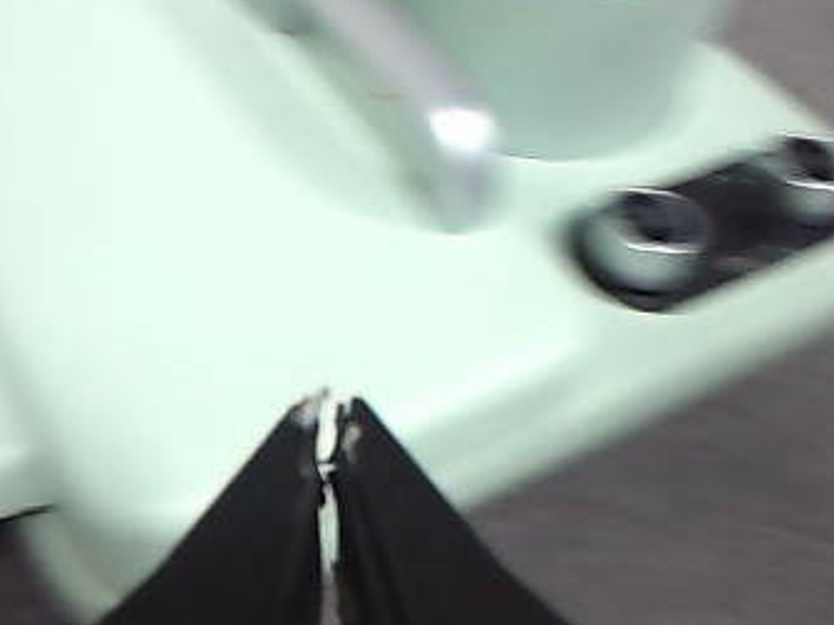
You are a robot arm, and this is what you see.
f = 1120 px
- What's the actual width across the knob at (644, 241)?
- roughly 40 millimetres
